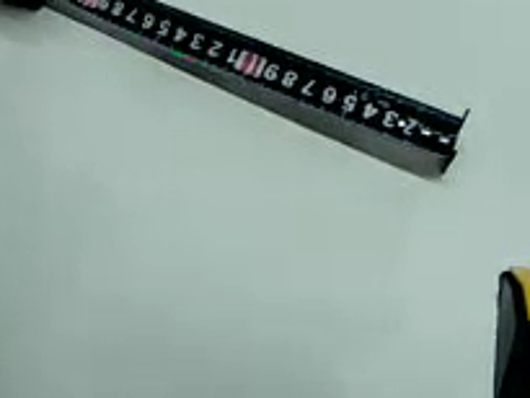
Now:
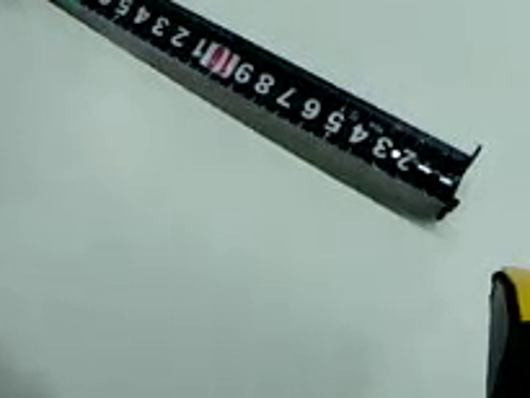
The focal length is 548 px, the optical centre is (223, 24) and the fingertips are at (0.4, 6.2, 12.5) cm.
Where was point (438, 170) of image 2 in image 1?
[438, 132]
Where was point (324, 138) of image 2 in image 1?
[342, 116]
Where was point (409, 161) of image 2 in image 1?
[413, 127]
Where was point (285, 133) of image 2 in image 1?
[310, 116]
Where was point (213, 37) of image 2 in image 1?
[242, 46]
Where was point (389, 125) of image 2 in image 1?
[393, 100]
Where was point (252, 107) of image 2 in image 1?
[282, 98]
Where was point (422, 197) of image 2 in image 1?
[426, 154]
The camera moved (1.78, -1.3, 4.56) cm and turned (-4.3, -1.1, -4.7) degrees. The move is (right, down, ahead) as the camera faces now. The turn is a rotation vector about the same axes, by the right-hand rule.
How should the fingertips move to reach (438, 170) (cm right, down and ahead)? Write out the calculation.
Same point in image 1: (438, 132)
Lens distortion: large, but it mostly cancels out here
With the camera's turn undone = (438, 132) rotated by (4.3, 1.1, 4.7) degrees = (439, 108)
Disparity in y = 108 - 170 = -62 px
Pixels from centre = 108 - 24 = 84 px
Depth = (focal length × move down - pixels from centre × move ahead) / disparity = (548 × (-1.3) - 84 × 4.56) / (-62) = (-712.4 - 383.04) / (-62) = -1095.44 / (-62) = 17.7 cm
Right of the camera ≈ 7.6 cm
Down from the camera ≈ 5.2 cm
Offset = (right, down, depth) - fingertips = (7.6, 5.2, 17.7) - (0.4, 6.2, 12.5) = (7.2, -1.0, 5.2) cm
Between the fingers? no
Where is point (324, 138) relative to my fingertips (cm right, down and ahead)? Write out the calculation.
Same point in image 1: (342, 116)
Lens distortion: small
With the camera's turn undone = (342, 116) rotated by (4.3, 1.1, 4.7) degrees = (346, 84)
Disparity in y = 84 - 138 = -54 px
Pixels from centre = 84 - 24 = 60 px
Depth = (focal length × move down - pixels from centre × move ahead) / disparity = (548 × (-1.3) - 60 × 4.56) / (-54) = (-712.4 - 273.6) / (-54) = -986 / (-54) = 18.3 cm
Right of the camera ≈ 3.5 cm
Down from the camera ≈ 3.9 cm
Offset = (right, down, depth) - fingertips = (3.5, 3.9, 18.3) - (0.4, 6.2, 12.5) = (3.1, -2.3, 5.8) cm
Between the fingers? no
